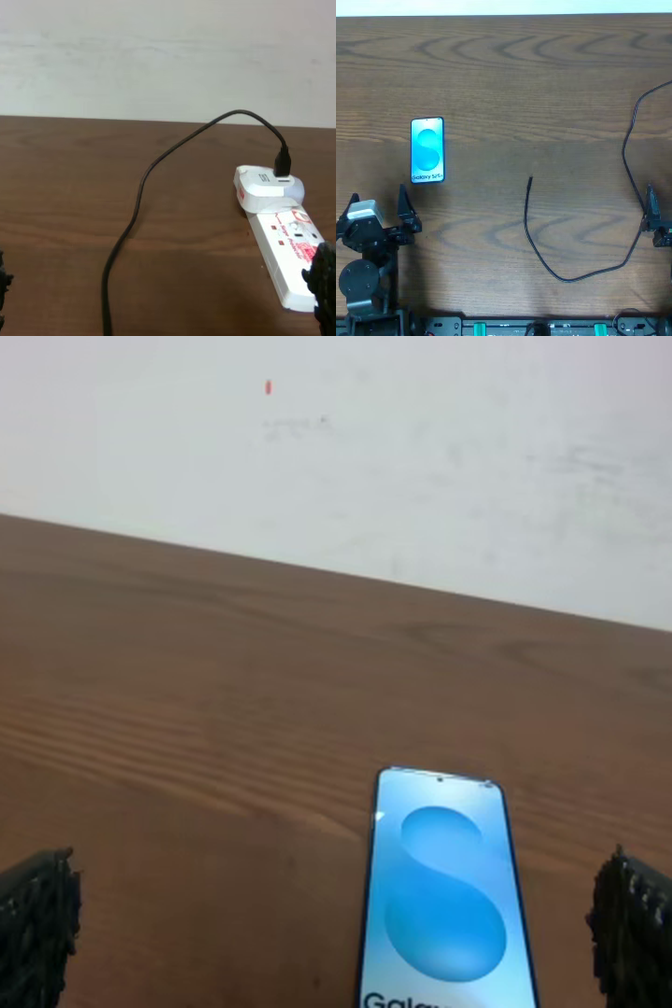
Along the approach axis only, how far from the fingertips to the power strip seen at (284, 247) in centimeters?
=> 16.1 centimetres.
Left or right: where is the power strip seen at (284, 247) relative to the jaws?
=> Right.
